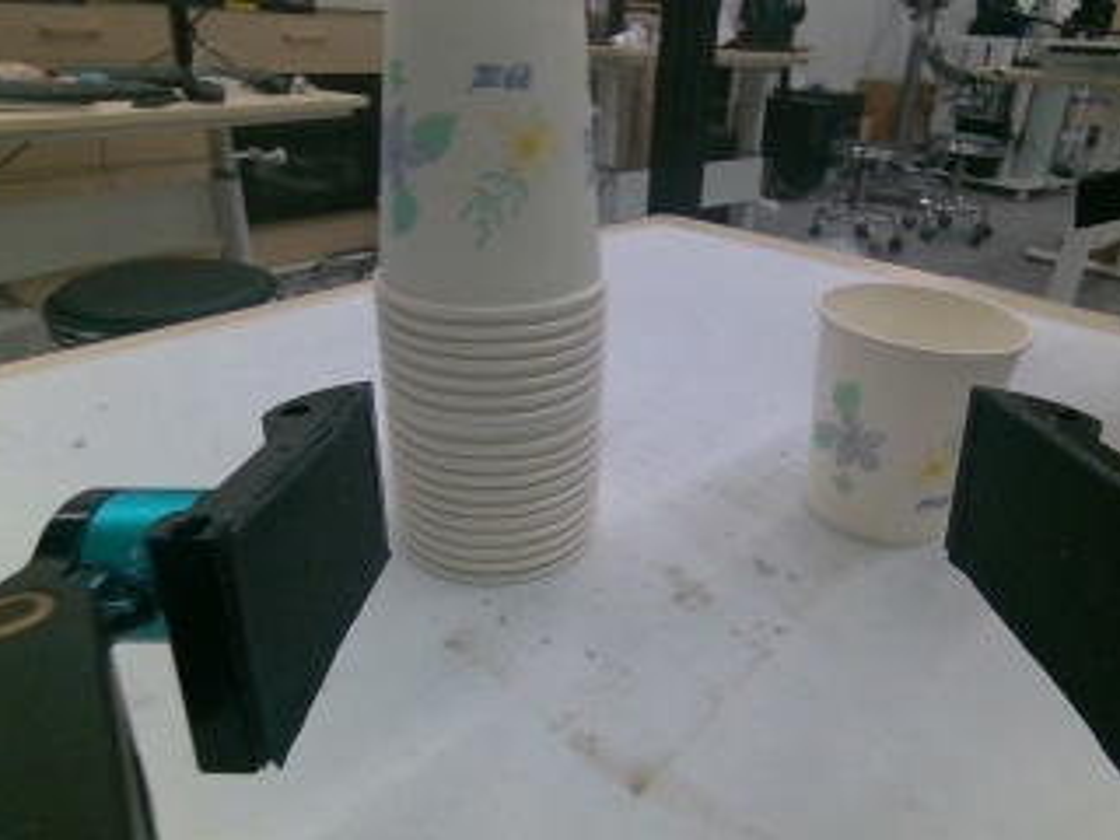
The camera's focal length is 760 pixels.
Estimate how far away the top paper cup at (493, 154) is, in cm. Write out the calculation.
Physical span ≈ 5.5 cm
Endpoints: (383, 154), (589, 154)
Apparent span = 589 − 383 = 206 px
Depth = focal length × physical span ÷ apparent span = 760 × 5.5 ÷ 206 = 20.3 cm
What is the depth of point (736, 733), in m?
0.202
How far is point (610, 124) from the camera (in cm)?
226.3
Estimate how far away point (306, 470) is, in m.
0.080
